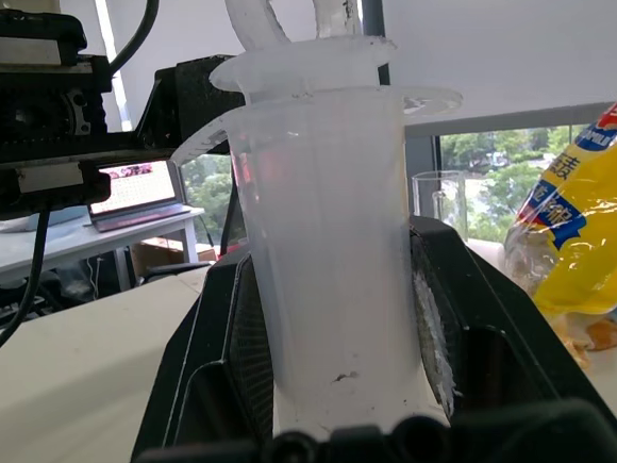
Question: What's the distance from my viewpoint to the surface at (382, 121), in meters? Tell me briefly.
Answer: In this image, the depth of the surface at (382, 121) is roughly 0.074m.

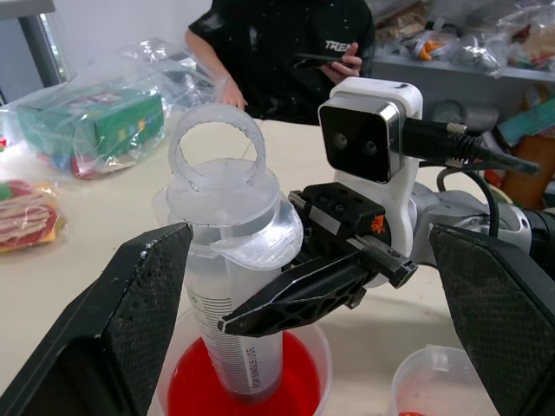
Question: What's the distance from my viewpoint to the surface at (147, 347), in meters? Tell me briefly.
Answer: In this image, the depth of the surface at (147, 347) is roughly 0.070m.

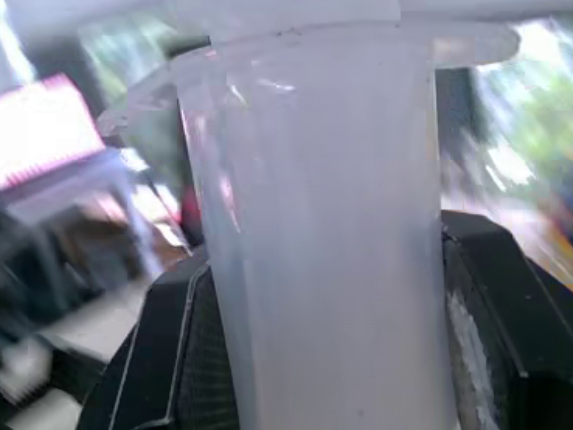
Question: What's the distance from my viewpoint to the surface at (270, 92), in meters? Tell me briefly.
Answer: In this image, the depth of the surface at (270, 92) is roughly 0.073m.

